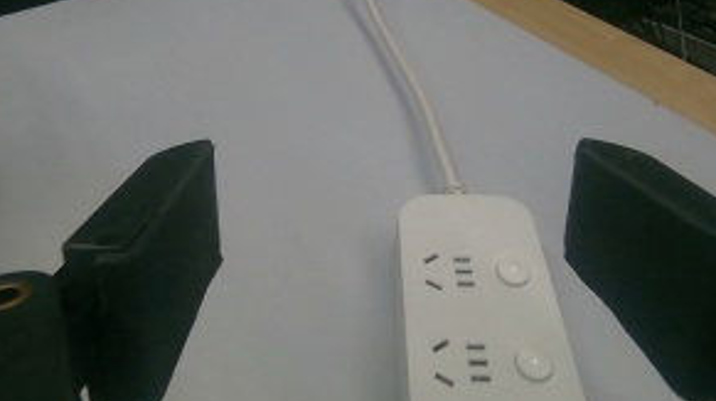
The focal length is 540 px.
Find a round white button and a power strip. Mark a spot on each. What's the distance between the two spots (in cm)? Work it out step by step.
Round white button: at (535, 365), depth ≈ 20.7 cm
Power strip: at (490, 380), depth ≈ 20.5 cm
Gap across the image ≈ 1.9 cm
Depth gap = 20.7 − 20.5 = 0.2 cm
Distance = √(gap across the image² + depth gap²) = √(1.9² + 0.2²) = 1.9 cm
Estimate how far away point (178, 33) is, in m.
0.434
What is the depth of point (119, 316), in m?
0.066
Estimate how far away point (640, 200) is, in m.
0.080
